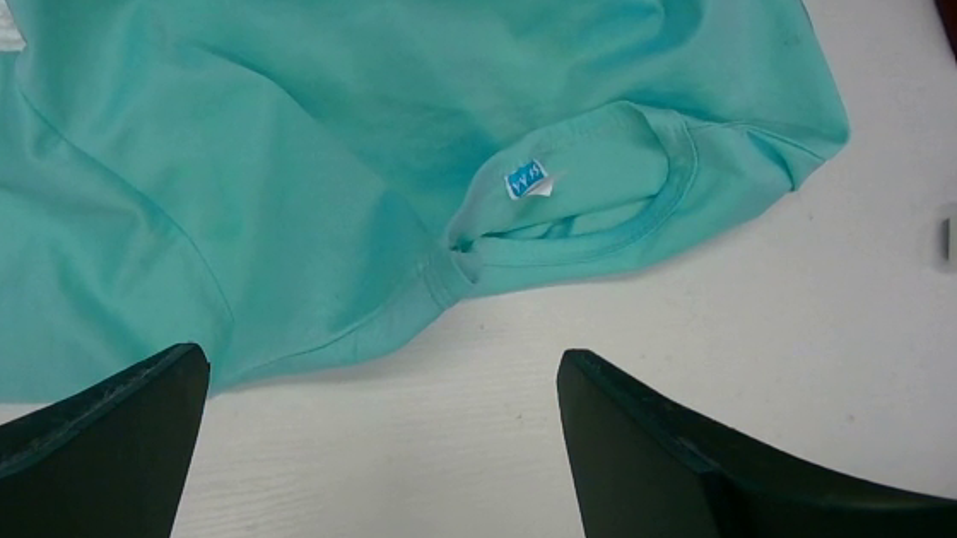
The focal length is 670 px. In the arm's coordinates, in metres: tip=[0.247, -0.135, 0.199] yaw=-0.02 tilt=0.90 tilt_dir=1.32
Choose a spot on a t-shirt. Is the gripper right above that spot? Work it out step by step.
T-shirt: at (317, 103)
Where the gripper would land: (305, 318)
Gap right in the image: about 0.011 m
Gap up in the image: about 0.099 m
Image right, in the arm's axes = (cos(yaw), sin(yaw)) = (cos(-0.02), sin(-0.02)) = (1.000, -0.020)
Image up, in the arm's axes = (-sin(yaw), cos(yaw)) = (0.020, 1.000)
Move = gap right * image right + gap up * image up = 0.011 * (1.000, -0.020) + 0.099 * (0.020, 1.000) = (0.013, 0.099) m
Target = tip + move = (0.247, -0.135) + (0.013, 0.099) = (0.260, -0.036) m
Distance to move = sqrt(0.013^2 + 0.099^2) = 0.100 m
Lined up (within 0.02 m)? 0.100 >= 0.02, so no
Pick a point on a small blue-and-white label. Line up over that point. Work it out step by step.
Small blue-and-white label: at (530, 175)
Where the gripper would land: (305, 318)
Gap right in the image: about 0.109 m
Gap up in the image: about 0.065 m
Image right, in the arm's axes = (cos(yaw), sin(yaw)) = (cos(-0.02), sin(-0.02)) = (1.000, -0.020)
Image up, in the arm's axes = (-sin(yaw), cos(yaw)) = (0.020, 1.000)
Move = gap right * image right + gap up * image up = 0.109 * (1.000, -0.020) + 0.065 * (0.020, 1.000) = (0.110, 0.063) m
Target = tip + move = (0.247, -0.135) + (0.110, 0.063) = (0.357, -0.072) m
Distance to move = sqrt(0.110^2 + 0.063^2) = 0.127 m
Lined up before moving (within 0.02 m)? 0.127 >= 0.02, so no
